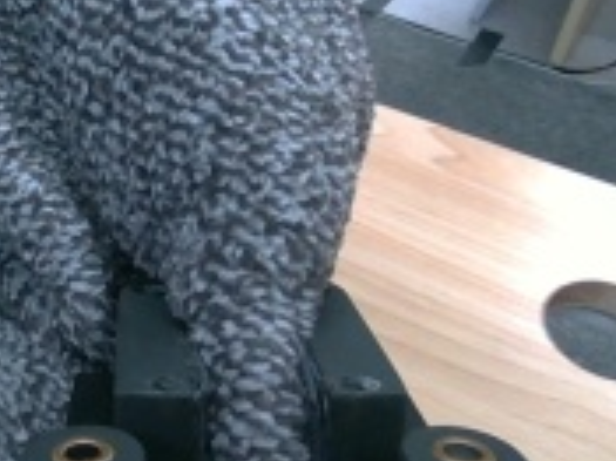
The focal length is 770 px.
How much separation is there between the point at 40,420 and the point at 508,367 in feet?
0.793

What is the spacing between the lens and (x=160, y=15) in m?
0.086

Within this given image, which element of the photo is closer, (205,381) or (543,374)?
(205,381)

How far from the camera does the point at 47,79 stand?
3.54 inches

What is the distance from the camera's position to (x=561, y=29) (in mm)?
1582

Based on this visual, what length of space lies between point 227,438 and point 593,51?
1.696 metres

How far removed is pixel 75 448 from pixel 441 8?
174.9 cm

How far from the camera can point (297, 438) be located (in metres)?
0.078

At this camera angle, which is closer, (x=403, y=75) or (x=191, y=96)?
(x=191, y=96)

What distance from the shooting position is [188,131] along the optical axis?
0.281 feet

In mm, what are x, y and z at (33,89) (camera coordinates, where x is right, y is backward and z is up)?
(-34, -91, 17)

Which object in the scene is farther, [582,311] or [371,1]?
[371,1]

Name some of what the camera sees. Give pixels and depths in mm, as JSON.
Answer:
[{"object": "grey knitted garment", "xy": [142, 93], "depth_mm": 86}]

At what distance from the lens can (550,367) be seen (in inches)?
12.20

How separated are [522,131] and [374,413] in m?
1.443

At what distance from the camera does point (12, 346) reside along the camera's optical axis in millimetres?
101

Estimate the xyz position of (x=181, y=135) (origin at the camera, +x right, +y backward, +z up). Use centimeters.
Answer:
(-1.4, -8.6, 1.1)

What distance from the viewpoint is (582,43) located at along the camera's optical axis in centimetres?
165.2
